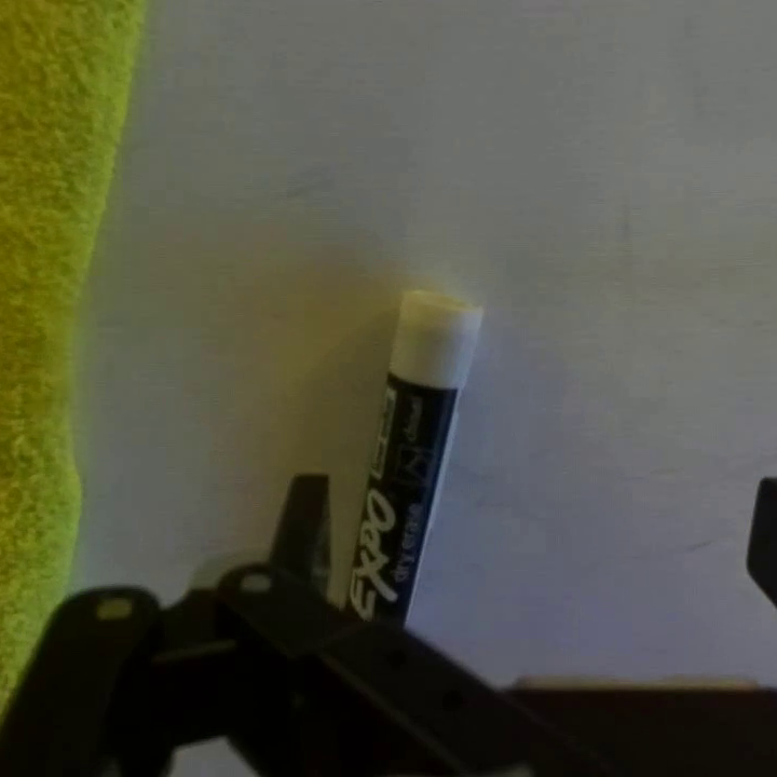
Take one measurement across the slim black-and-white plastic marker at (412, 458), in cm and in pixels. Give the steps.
Physical span: about 1.6 cm
Endpoints: (376, 450), (443, 465)
Apparent span = sqrt((443 - 376)^2 + (465 - 450)^2) = 69 px
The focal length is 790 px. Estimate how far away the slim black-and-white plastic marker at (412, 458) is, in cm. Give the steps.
Depth = focal length * physical span / apparent span = 790 * 1.6 / 69 = 18.3 cm
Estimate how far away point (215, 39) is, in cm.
15.9
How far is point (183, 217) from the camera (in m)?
0.170
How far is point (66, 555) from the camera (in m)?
0.186
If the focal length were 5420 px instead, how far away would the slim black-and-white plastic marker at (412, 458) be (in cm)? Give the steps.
Depth = focal length * physical span / apparent span = 5420 * 1.6 / 69 = 125.7 cm
